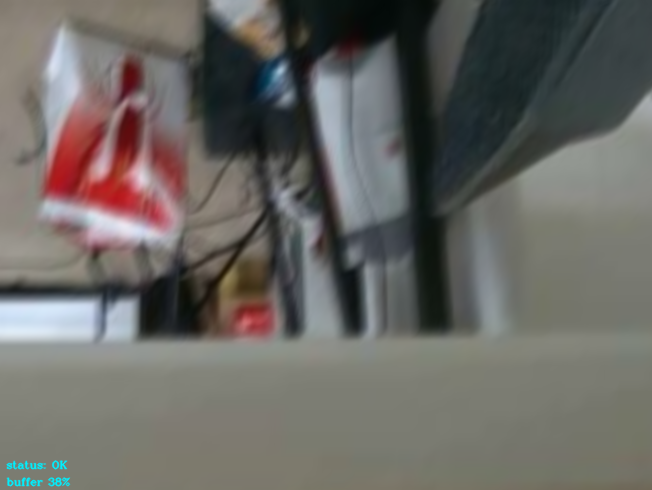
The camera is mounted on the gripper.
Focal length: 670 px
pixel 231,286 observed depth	8.3 ft
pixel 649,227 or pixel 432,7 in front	Pixel 649,227
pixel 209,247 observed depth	7.9 ft
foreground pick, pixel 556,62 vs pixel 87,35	Pixel 556,62
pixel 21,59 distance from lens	4.5 ft
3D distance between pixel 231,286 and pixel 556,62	8.1 ft
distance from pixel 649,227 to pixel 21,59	4.0 ft
